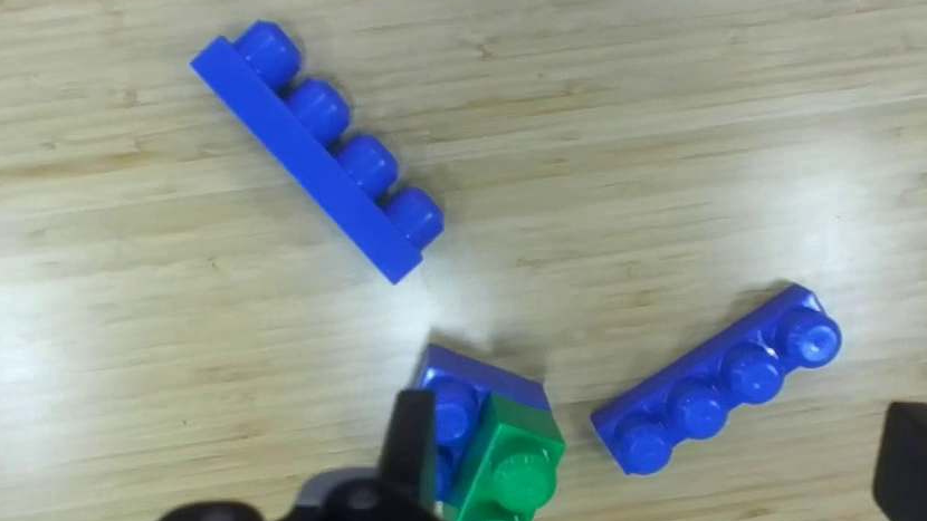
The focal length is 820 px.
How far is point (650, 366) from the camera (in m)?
0.424
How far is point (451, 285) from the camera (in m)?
0.407
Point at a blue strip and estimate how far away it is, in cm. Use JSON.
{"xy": [718, 377], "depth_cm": 40.3}
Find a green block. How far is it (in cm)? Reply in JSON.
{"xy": [506, 454], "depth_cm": 34.4}
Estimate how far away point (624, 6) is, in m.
0.380
